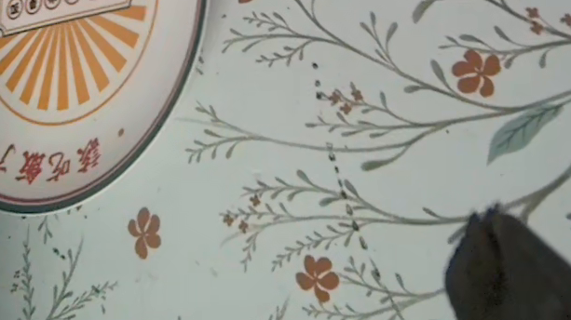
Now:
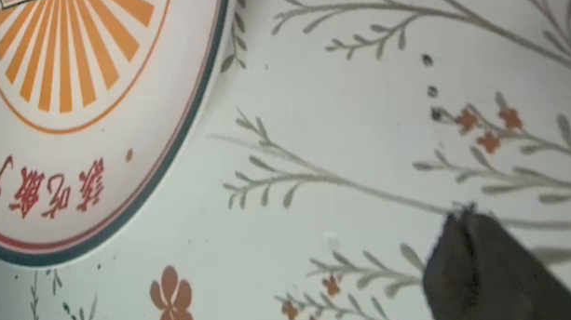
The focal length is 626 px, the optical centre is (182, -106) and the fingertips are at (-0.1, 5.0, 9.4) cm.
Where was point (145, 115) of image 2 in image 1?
[133, 107]
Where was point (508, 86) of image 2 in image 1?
[356, 78]
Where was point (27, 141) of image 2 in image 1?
[27, 133]
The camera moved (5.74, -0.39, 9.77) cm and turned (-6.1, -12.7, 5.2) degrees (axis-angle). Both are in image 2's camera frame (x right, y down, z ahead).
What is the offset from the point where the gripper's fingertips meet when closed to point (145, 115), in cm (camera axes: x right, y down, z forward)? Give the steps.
Same point in image 1: (133, 107)
Lens distortion: small
Corrected for the turn = (133, 107) rotated by (6.1, 12.7, -5.2) degrees = (288, 34)
Shift in x = 288 - 145 = 143 px
Pixels from centre = 288 - 182 = 106 px
Depth = (focal length · move right - pixels from centre · move ahead) / shift = (626 · 5.74 - 106 · 9.77) / 143 = (3593.24 - 1035.62) / 143 = 2557.62 / 143 = 17.9 cm
Right of the camera ≈ -1.1 cm
Down from the camera ≈ 5.9 cm
Offset = (right, down, depth) - fingertips = (-1.1, 5.9, 17.9) - (-0.1, 5.0, 9.4) = (-1.0, 0.9, 8.5) cm
Between the fingers? no
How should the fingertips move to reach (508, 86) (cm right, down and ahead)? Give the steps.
Same point in image 1: (356, 78)
Lens distortion: small, but non-square pixels can throw off triangulation
Depth ≈ 12.9 cm
Right of the camera ≈ 6.7 cm
Down from the camera ≈ 3.7 cm
Offset = (right, down, depth) - fingertips = (6.7, 3.7, 12.9) - (-0.1, 5.0, 9.4) = (6.8, -1.3, 3.5) cm
Between the fingers? no
